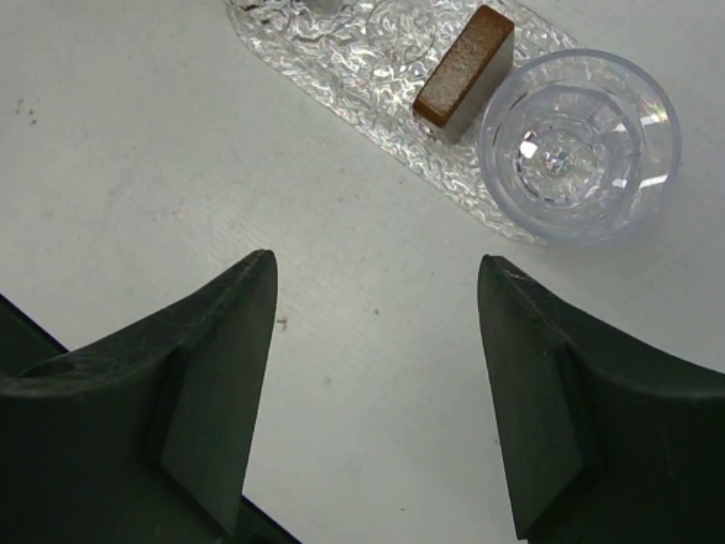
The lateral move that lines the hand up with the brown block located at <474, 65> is forty-four millimetres to the right.
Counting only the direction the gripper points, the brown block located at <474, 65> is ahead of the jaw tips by one hundred thirty-five millimetres.
